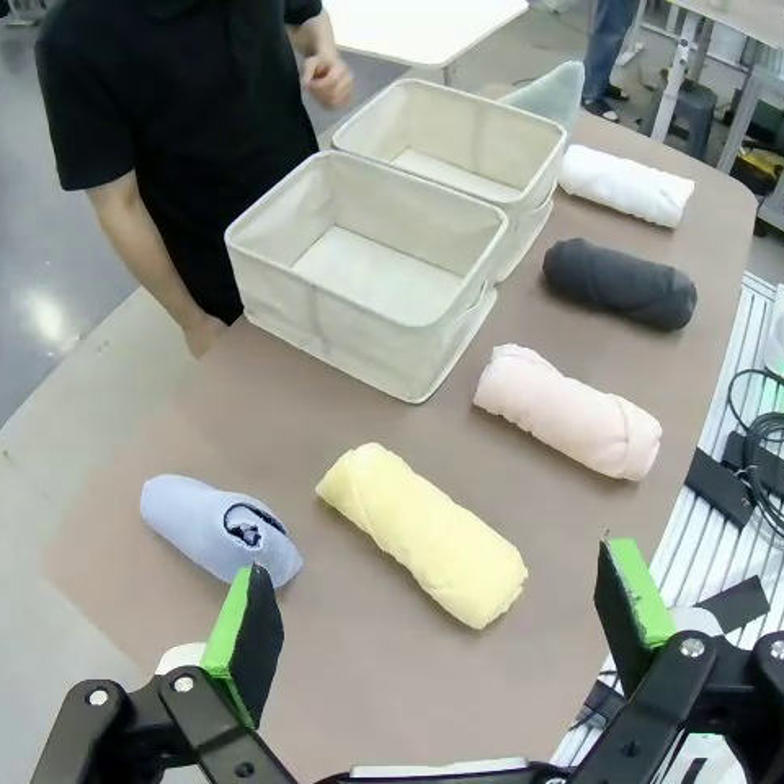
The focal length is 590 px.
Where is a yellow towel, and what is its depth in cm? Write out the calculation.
Pixel: (464, 564)
Edge pixels: (343, 456), (510, 605)
Span in pixels = √((510 - 343)² + (605 - 456)²) = 224 px
True span ≈ 21.8 cm
Depth = focal length · true span / span in pixels = 590 · 21.8 / 224 = 57.4 cm
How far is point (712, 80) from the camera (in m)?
2.711
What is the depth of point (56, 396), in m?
1.756
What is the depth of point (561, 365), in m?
0.721
